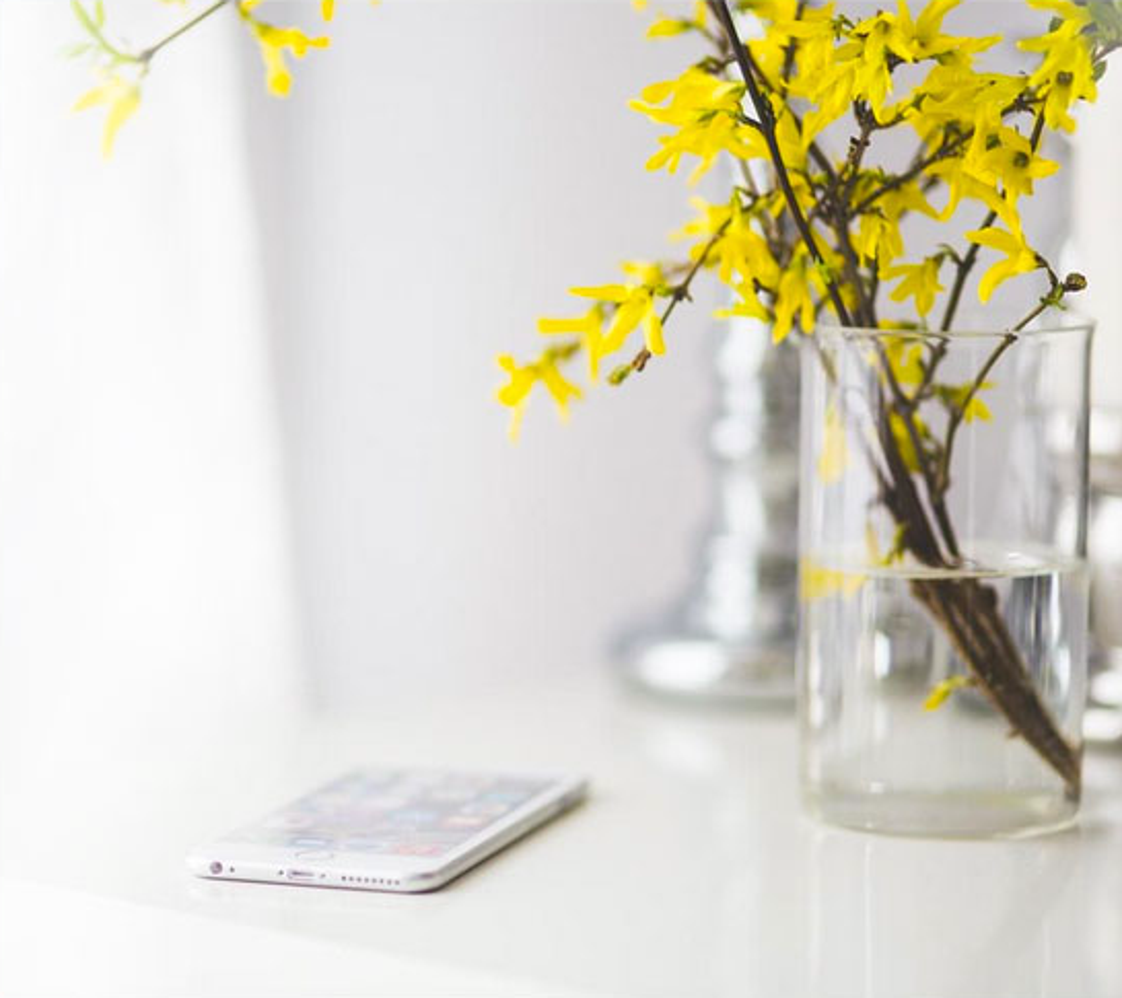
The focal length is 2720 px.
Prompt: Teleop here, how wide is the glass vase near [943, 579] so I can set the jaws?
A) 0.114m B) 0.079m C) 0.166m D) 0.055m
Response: B) 0.079m

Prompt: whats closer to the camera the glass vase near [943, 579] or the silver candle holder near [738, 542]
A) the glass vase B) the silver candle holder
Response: A) the glass vase

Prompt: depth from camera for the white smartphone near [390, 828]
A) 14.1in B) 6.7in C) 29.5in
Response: C) 29.5in

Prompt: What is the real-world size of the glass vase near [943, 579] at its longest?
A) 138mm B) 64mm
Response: A) 138mm

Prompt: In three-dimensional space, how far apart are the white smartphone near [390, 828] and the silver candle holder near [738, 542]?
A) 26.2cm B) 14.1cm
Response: A) 26.2cm

